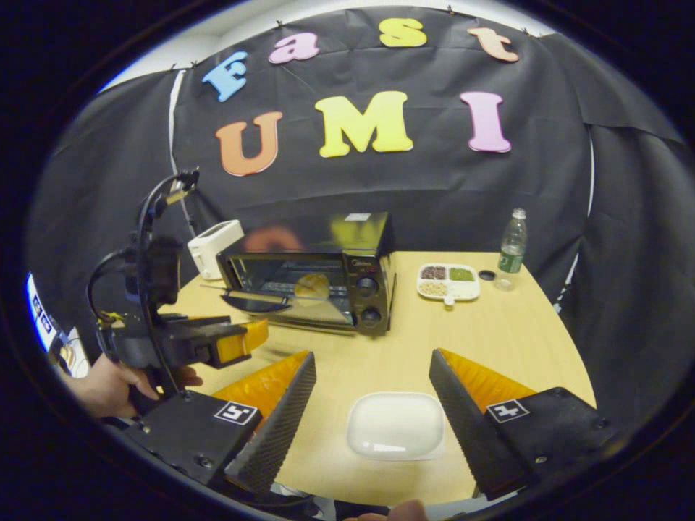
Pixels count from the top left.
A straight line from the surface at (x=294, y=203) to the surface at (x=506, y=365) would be 91.0 centimetres long.
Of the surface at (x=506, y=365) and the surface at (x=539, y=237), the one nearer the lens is the surface at (x=506, y=365).
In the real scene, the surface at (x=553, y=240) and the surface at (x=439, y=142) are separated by 65.5 centimetres, point to point.
